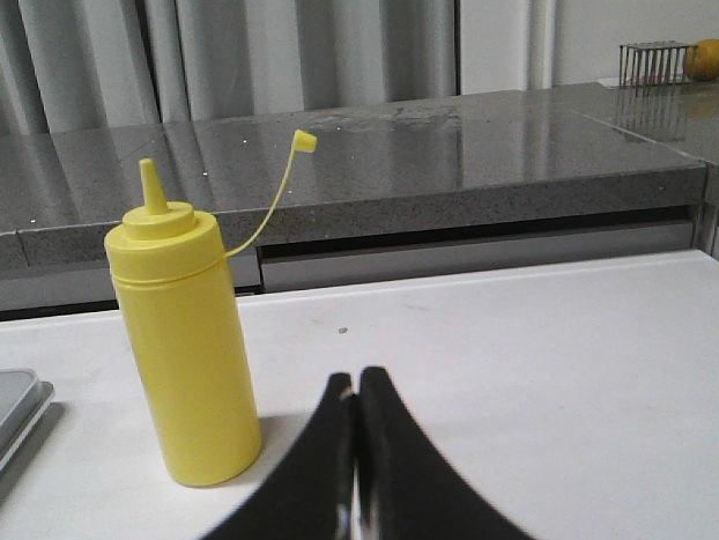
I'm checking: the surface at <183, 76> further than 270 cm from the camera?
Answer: No.
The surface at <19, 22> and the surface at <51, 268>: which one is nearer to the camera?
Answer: surface at <51, 268>
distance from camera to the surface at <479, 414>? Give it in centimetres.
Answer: 40.3
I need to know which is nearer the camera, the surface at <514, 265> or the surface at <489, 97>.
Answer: surface at <514, 265>
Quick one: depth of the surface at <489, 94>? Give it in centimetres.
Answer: 108.3
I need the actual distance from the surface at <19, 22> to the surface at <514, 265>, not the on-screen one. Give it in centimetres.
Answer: 102.0
